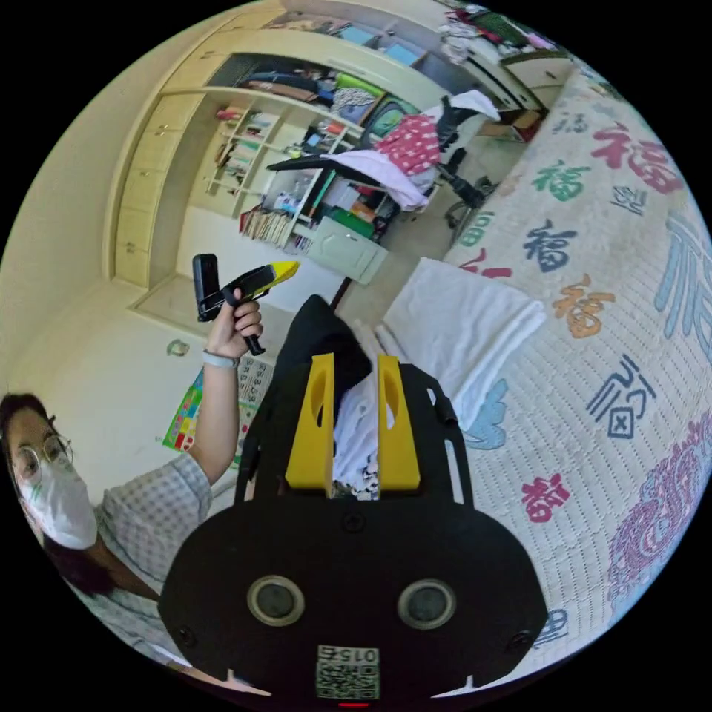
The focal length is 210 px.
Which of the two, the spot at pixel [525, 281] or the spot at pixel [389, 253], is further from the camera? spot at pixel [389, 253]
Which of the two, the spot at pixel [457, 345] or the spot at pixel [420, 432], is further from the camera? spot at pixel [457, 345]
Which of the two, the spot at pixel [296, 468] or the spot at pixel [268, 322], is further from the camera? spot at pixel [268, 322]
Estimate the distance between the camera and the spot at pixel [312, 203]. Report lengths in meters. 1.377
The spot at pixel [420, 432] is how far from the spot at pixel [312, 203] in meters? 1.858
What is the distance between the spot at pixel [268, 322] and the spot at pixel [525, 281], measured point to point in meters? 2.226
